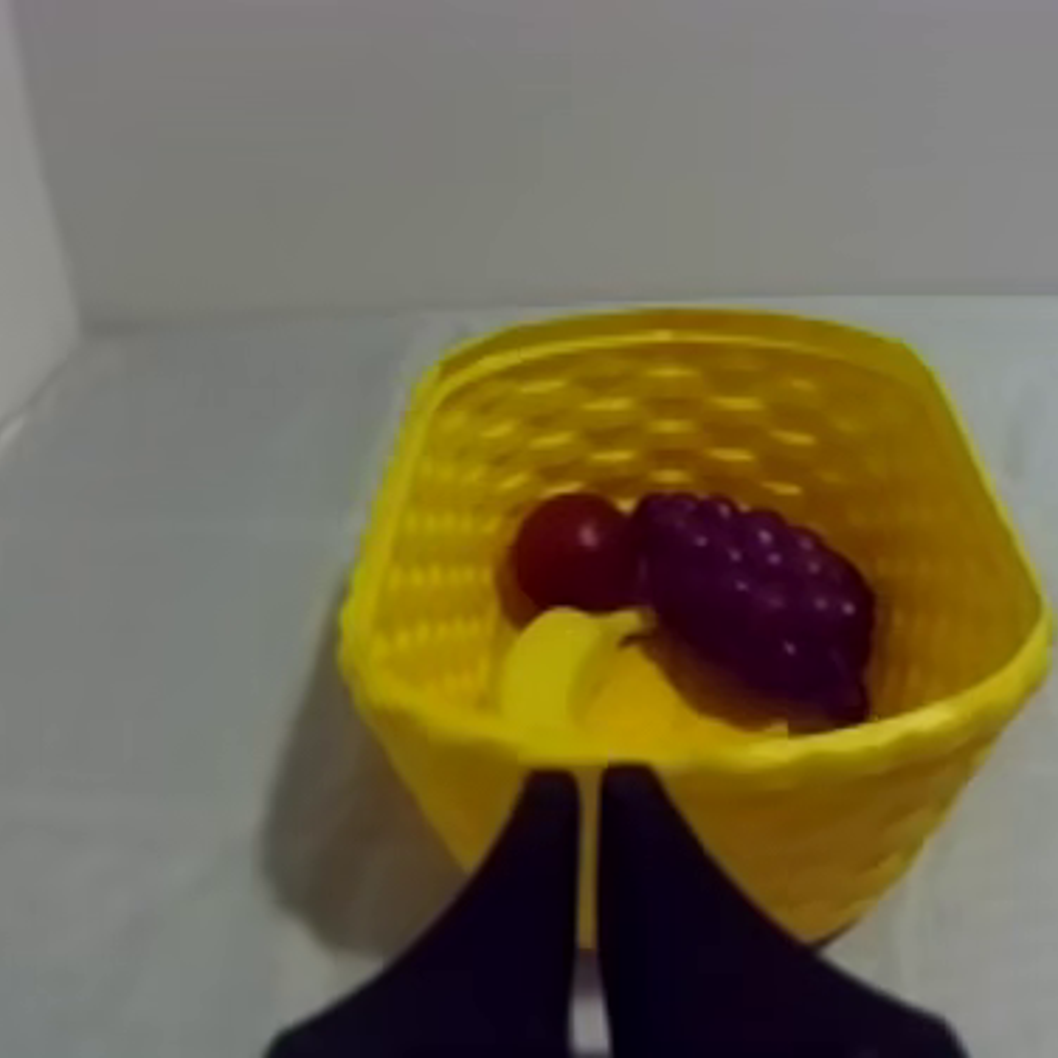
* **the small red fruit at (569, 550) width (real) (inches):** 2
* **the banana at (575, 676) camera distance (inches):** 15
